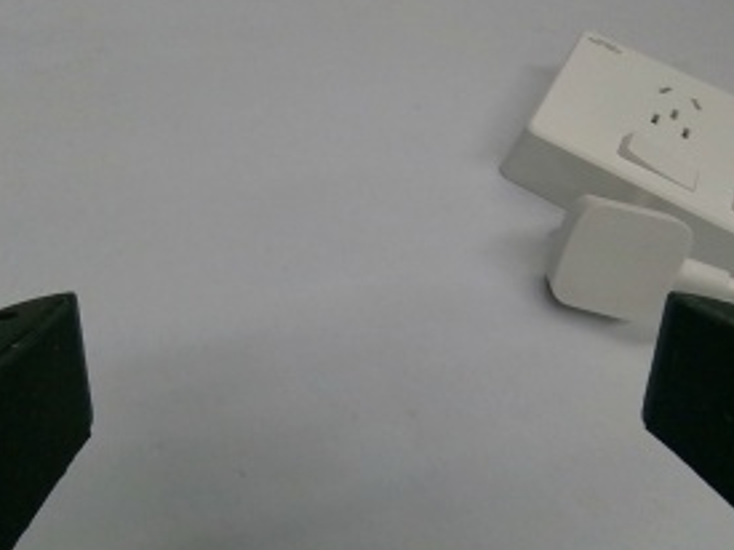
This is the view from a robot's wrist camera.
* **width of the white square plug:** 4 centimetres.
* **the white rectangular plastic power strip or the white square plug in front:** The white square plug.
